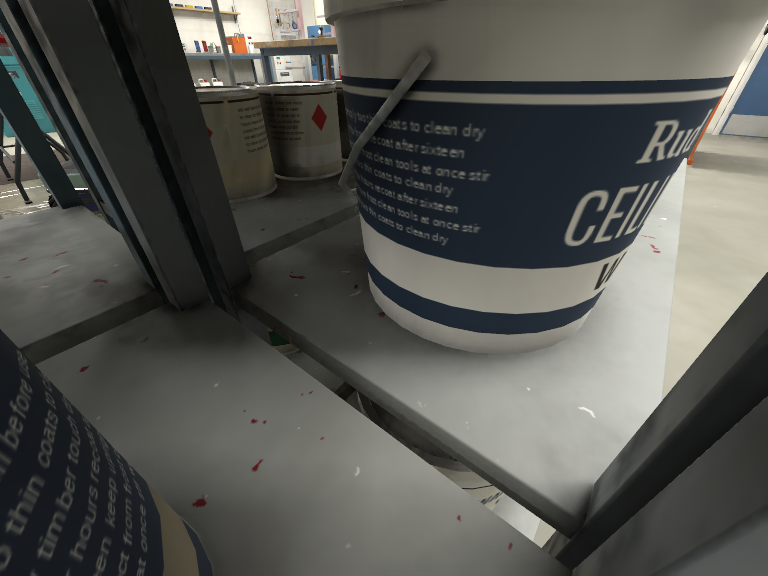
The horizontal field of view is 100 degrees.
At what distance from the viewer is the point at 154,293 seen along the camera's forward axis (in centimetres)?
35.1

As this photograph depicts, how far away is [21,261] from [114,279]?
6.05 inches

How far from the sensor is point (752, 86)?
11.374 feet

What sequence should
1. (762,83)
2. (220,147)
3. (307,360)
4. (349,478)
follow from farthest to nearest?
(762,83) > (307,360) > (220,147) > (349,478)

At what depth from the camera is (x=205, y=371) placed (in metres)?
0.258

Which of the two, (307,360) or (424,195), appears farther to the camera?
(307,360)

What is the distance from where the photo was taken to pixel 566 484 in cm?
18.7

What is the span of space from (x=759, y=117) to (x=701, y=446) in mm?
5644

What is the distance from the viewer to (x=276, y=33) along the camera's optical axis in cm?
657.8

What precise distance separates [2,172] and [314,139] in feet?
12.552

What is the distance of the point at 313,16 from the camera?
6.522 meters

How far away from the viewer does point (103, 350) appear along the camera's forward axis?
27.8 cm

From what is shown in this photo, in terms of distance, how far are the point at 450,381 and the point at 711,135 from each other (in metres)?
5.513

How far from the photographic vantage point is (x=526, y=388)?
24.2cm

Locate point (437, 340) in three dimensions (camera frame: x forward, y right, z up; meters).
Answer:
(0.279, 0.047, -0.046)

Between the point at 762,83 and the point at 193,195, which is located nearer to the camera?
the point at 193,195

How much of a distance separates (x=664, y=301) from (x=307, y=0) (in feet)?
28.332

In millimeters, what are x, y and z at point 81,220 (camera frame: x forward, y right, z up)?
(508, -482, 108)

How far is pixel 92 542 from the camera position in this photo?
0.079 metres

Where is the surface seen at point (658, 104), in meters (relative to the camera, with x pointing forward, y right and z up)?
(0.155, 0.133, 0.089)

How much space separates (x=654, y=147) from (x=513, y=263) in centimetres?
9.3

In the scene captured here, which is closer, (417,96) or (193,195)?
(417,96)

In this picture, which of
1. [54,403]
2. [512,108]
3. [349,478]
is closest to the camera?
[54,403]
